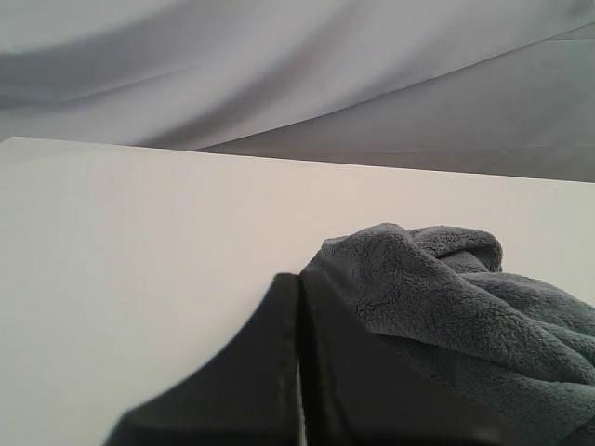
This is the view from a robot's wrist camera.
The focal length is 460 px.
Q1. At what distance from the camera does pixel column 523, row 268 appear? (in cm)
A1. 47 cm

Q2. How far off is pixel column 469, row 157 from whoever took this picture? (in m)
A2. 1.06 m

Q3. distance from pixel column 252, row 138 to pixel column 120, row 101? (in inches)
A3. 12 in

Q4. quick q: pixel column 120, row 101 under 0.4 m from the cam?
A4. no

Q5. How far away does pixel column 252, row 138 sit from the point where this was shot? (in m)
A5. 1.07 m

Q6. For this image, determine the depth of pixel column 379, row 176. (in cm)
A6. 65 cm

